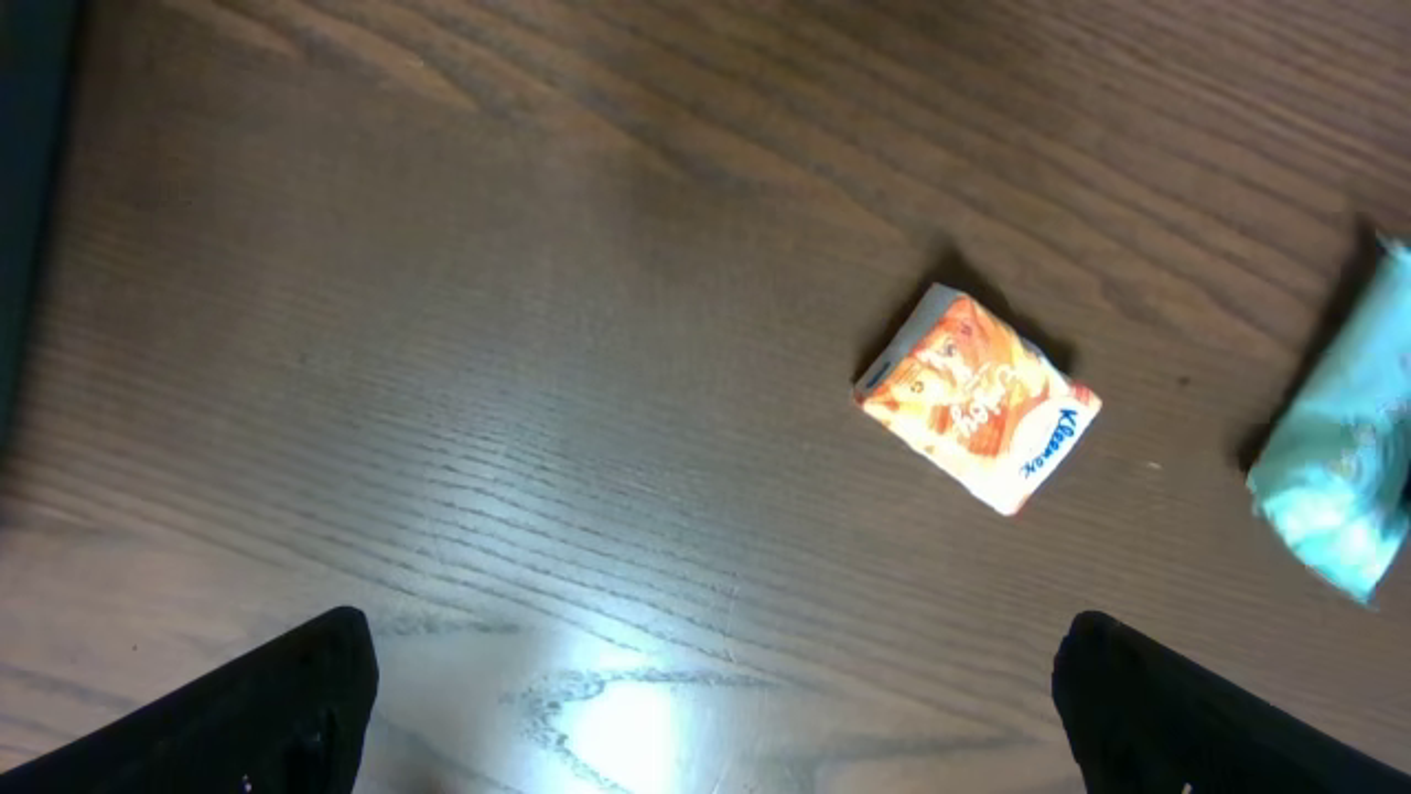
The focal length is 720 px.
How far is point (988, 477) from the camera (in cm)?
25.6
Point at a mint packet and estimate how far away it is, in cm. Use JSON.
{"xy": [1345, 455], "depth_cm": 27.9}
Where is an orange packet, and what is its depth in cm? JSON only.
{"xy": [977, 398], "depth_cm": 24.7}
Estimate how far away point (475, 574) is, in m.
0.276
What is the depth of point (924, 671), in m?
0.297
